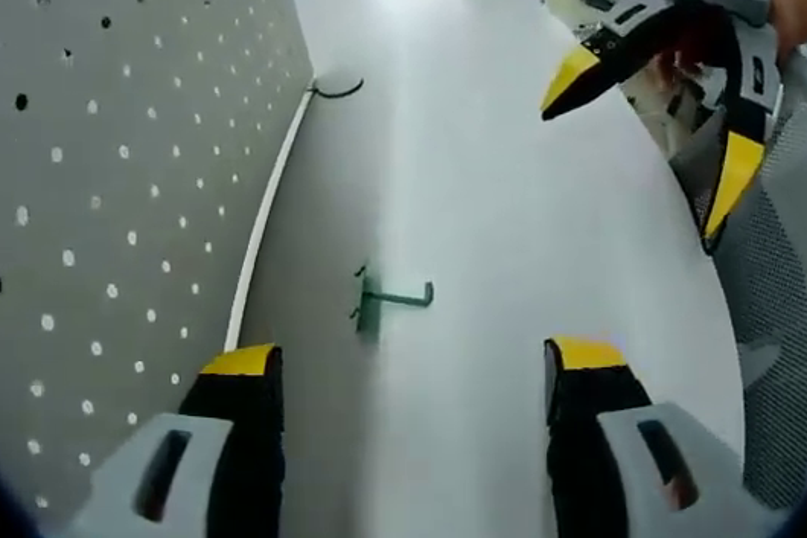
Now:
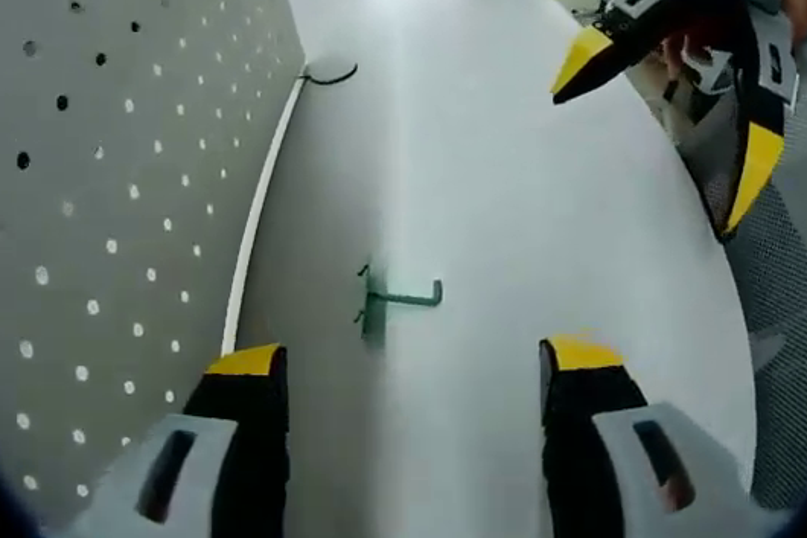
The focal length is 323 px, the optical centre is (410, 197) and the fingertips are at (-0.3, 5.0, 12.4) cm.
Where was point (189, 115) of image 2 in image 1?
[205, 123]
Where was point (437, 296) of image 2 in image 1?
[429, 297]
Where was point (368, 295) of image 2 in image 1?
[363, 294]
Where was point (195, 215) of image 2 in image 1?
[208, 215]
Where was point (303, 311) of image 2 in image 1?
[303, 309]
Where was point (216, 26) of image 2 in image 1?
[231, 41]
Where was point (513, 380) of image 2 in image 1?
[502, 378]
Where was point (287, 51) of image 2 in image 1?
[296, 65]
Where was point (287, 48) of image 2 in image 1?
[296, 62]
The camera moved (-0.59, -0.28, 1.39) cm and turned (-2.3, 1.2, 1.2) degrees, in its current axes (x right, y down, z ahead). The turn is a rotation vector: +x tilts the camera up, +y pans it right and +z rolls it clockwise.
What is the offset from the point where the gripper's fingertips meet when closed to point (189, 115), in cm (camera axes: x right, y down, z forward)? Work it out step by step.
Match in image 1: (205, 123)
Lens distortion: too large to triangulate
Depth by eye ≈ 13.6 cm
Right of the camera ≈ -11.6 cm
Down from the camera ≈ -4.3 cm
Offset = (right, down, depth) − fingertips = (-11.6, -4.3, 13.6) − (-0.3, 5.0, 12.4) = (-11.3, -9.3, 1.2) cm
Between the fingers? no
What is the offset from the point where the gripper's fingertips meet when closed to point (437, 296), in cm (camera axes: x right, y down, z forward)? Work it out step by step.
Match in image 1: (429, 297)
Lens distortion: small
With the camera's turn undone = (429, 297) rotated by (2.3, -1.2, -1.2) degrees = (424, 283)
Shift in x = 424 − 437 = -13 px
Pixels from centre = 424 − 410 = 14 px
Depth = (focal length × move right − pixels from centre × move ahead) / shift = (323 × (-0.59) − 14 × 1.39) / (-13) = (-190.57 − 19.46) / (-13) = -210.03 / (-13) = 16.2 cm
Right of the camera = (x − centre x) × depth / focal length = (437 − 410) × 16.2 / 323 = 1.4 cm
Down from the camera = (y − centre y) × depth / focal length = (296 − 197) × 16.2 / 323 = 5.0 cm
Offset = (right, down, depth) − fingertips = (1.4, 5.0, 16.2) − (-0.3, 5.0, 12.4) = (1.7, 0.0, 3.8) cm
Between the fingers? no
